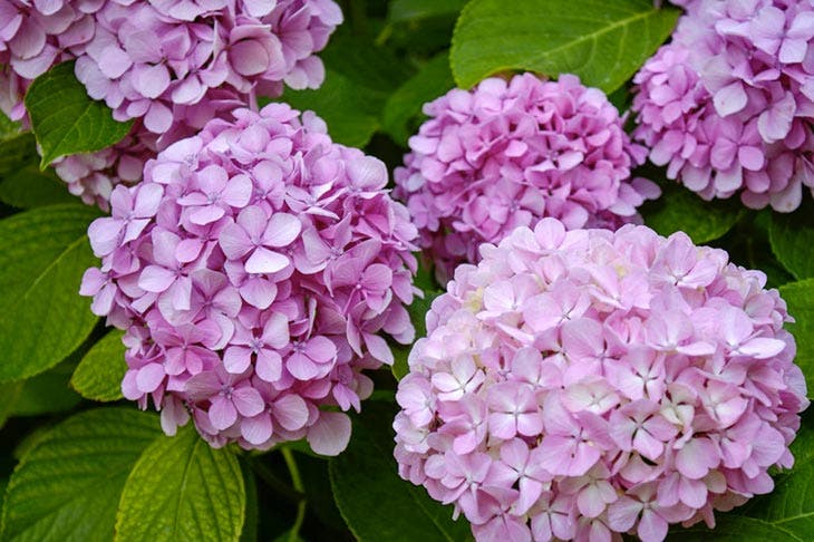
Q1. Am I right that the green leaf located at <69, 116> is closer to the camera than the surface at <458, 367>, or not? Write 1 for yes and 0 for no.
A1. 0

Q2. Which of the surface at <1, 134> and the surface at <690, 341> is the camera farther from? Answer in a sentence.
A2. It would be the surface at <1, 134>.

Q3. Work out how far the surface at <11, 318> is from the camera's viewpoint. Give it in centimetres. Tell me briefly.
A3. About 93.2 centimetres from the camera.

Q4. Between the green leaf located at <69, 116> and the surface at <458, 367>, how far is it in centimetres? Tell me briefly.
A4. Straight line: 26.4 centimetres.

